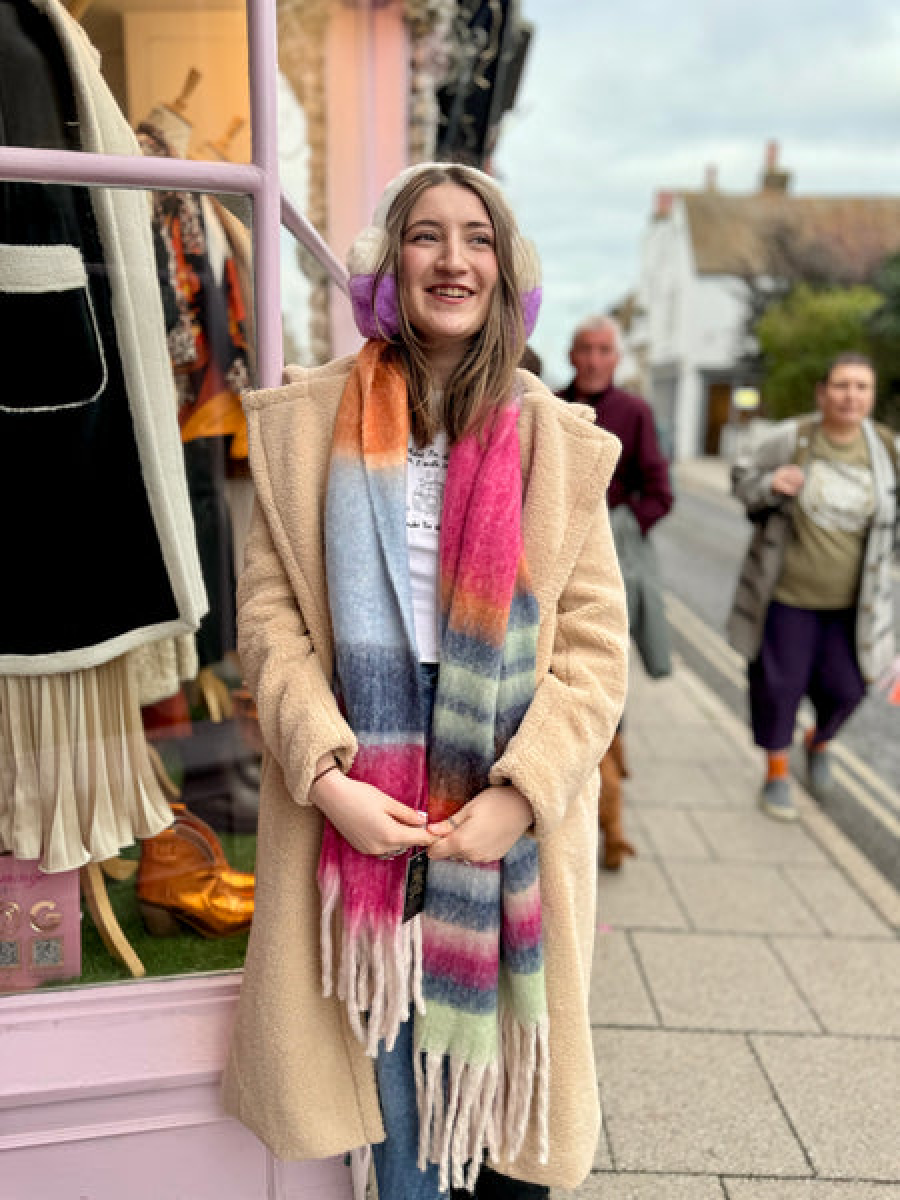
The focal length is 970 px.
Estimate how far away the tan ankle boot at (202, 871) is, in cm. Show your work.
Endpoints: (149, 839), (243, 930)
Physical span ~ 28.4 cm
Span in pixels = sqrt((243 - 149)**2 + (930 - 839)**2) = 131 px
Depth = focal length * physical span / span in pixels = 970 * 28.4 / 131 = 210.3 cm
